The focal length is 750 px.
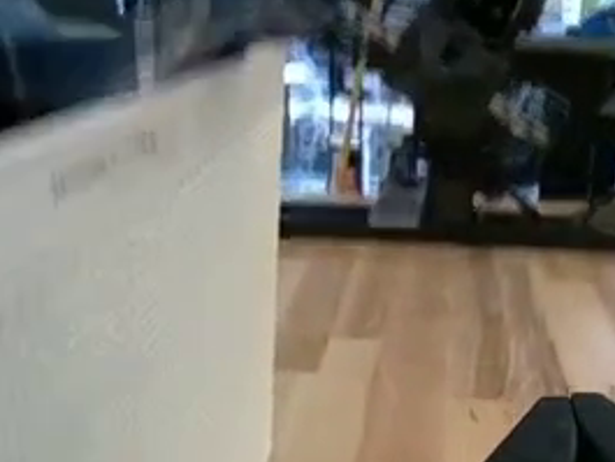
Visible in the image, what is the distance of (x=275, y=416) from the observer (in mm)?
466

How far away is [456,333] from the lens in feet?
1.842

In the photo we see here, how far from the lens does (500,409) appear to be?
456mm

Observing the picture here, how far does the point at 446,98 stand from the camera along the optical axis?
539 millimetres

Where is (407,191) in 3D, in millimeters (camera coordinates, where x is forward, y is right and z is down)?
(855, 114, -44)

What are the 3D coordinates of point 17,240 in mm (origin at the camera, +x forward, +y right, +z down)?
(121, -41, 2)

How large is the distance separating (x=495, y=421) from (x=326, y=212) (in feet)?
1.320

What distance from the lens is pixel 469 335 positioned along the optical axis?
0.556 m

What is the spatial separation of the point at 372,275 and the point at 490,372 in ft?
0.664

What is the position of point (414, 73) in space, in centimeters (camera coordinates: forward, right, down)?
(54.5, 7.8, -11.2)

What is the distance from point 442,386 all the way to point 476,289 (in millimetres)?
178

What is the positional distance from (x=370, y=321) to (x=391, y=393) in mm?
114

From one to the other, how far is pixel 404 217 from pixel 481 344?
258 millimetres

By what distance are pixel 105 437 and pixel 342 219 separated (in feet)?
2.068

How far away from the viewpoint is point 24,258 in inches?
4.86

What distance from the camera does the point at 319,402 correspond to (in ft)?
1.565

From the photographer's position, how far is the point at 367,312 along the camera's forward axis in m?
0.606

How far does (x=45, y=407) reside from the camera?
13.5cm
